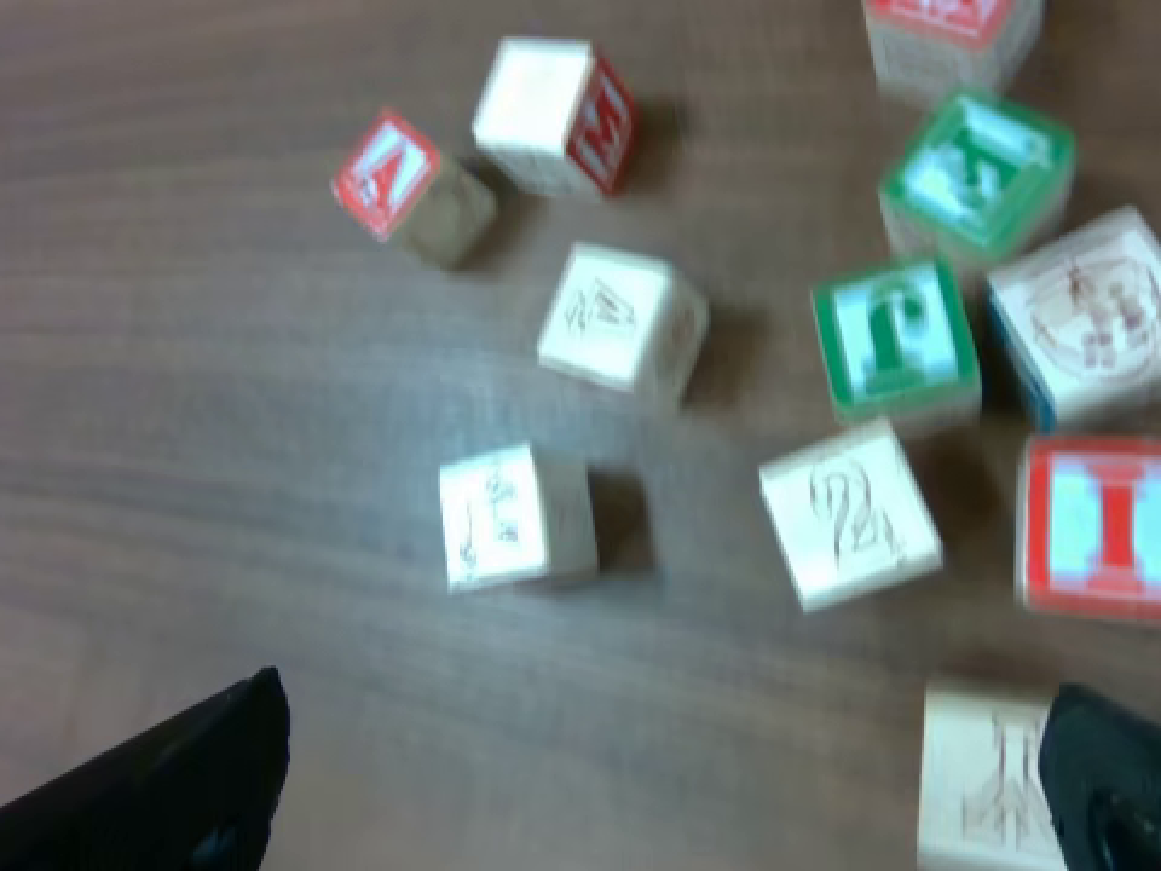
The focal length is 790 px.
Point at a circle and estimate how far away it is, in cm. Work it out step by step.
Pixel: (1101, 318)
Edges: (1090, 264), (1108, 381)
Size in pixels = √((1108 − 1090)² + (381 − 264)²) = 118 px
Actual size ≈ 2.4 cm
Depth = focal length × actual size / size in pixels = 790 × 2.4 / 118 = 16.1 cm
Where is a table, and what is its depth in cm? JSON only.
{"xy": [192, 364], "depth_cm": 28.8}
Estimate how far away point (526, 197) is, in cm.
24.7
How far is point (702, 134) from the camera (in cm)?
22.8
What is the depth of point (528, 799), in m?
0.208
